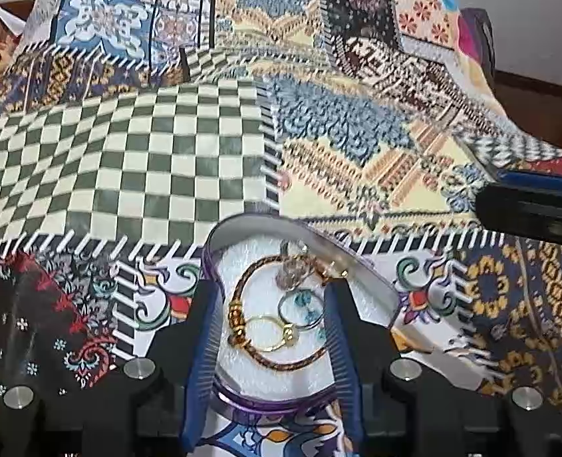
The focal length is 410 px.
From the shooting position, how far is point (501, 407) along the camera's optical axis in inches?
2.70

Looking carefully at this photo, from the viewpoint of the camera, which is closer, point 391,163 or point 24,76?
point 391,163

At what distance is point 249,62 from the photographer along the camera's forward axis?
377mm

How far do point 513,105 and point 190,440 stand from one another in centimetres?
201.7

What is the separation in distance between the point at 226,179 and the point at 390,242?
0.354ft

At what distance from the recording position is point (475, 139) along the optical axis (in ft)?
1.28

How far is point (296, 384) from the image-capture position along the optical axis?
0.17m

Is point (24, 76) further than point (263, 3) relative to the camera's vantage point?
No

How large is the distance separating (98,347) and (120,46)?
36.7cm

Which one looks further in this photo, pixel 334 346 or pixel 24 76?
pixel 24 76

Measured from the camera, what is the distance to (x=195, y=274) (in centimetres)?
21.6

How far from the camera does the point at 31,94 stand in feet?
1.17

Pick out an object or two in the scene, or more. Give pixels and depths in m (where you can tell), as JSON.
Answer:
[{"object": "gold bangle", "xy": [254, 282]}, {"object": "quilt", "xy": [207, 132], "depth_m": 0.255}, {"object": "round clear jewelry box", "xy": [237, 394]}]

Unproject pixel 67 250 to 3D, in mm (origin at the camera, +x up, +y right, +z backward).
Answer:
(-14, -114, -197)

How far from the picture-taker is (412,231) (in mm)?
248

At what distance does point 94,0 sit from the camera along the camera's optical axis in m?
0.42

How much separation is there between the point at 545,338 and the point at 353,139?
20.3cm

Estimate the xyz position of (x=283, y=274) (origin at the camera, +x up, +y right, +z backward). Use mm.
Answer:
(-23, 1, -201)
